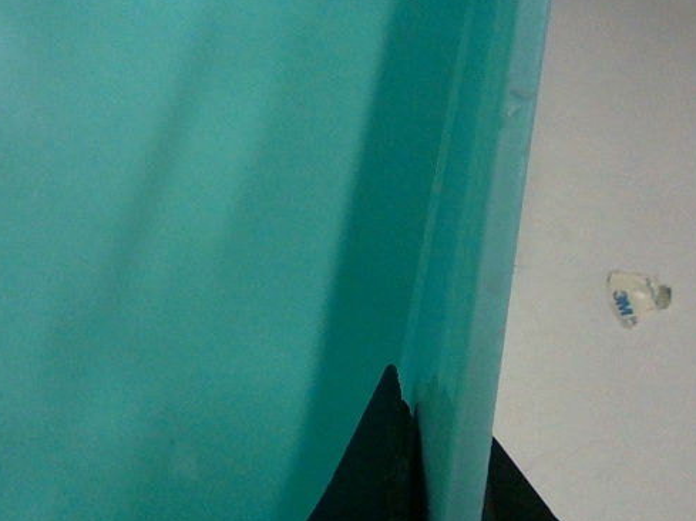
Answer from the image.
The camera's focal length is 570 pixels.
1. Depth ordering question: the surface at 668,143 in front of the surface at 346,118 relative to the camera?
nope
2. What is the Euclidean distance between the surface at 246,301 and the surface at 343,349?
3.2 cm
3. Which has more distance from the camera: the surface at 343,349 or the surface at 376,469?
the surface at 343,349
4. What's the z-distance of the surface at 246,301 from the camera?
16.9 cm
